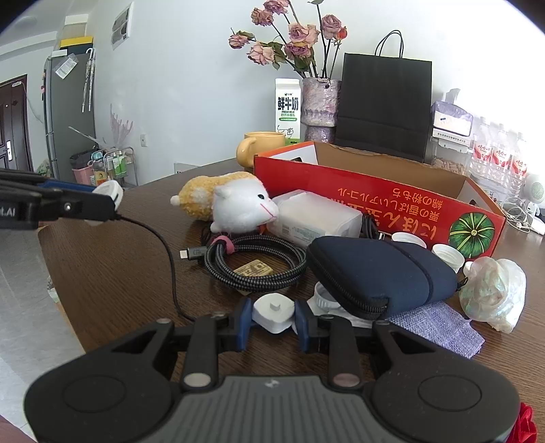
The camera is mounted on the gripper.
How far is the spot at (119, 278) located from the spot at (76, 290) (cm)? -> 4.9 cm
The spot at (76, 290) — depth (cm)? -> 18.6 cm
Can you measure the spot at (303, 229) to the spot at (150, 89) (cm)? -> 156.0 cm
